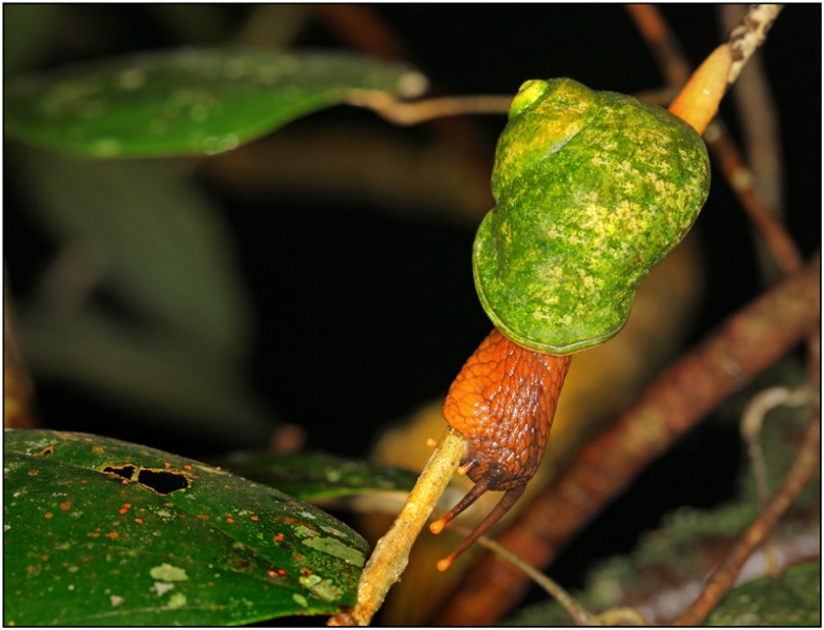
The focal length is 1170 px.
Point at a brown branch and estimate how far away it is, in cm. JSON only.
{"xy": [643, 438], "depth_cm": 23.8}
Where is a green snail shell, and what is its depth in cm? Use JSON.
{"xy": [582, 211], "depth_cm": 15.4}
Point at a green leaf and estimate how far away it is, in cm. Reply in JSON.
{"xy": [185, 99], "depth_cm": 23.0}
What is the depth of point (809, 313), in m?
0.233
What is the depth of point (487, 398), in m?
0.163
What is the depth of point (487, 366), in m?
0.166
